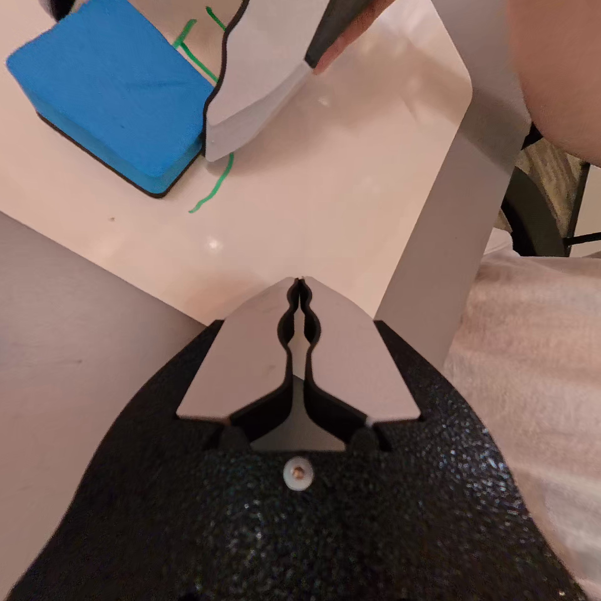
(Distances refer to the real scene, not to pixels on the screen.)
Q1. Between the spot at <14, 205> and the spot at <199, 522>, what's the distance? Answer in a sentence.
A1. The estimated distance from the spot at <199, 522> to the spot at <14, 205> is 0.124m.

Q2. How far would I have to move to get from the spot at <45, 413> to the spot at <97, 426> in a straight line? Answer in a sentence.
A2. The actual distance between the spot at <45, 413> and the spot at <97, 426> is close to 0.018m.

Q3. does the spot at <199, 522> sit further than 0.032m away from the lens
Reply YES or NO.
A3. YES

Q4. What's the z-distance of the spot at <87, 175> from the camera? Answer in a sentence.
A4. Judging by eye, the spot at <87, 175> is 0.103m from the camera.

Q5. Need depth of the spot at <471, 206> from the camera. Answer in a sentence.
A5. The spot at <471, 206> has a depth from the camera of 0.243m.

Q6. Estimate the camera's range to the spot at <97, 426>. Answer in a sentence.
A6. The image puts the spot at <97, 426> at a depth of 0.103m.

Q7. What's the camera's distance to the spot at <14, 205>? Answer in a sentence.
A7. The distance from the camera to the spot at <14, 205> comes out to 0.093m.

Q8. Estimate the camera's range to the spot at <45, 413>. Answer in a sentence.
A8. The camera depth at the spot at <45, 413> is 0.096m.

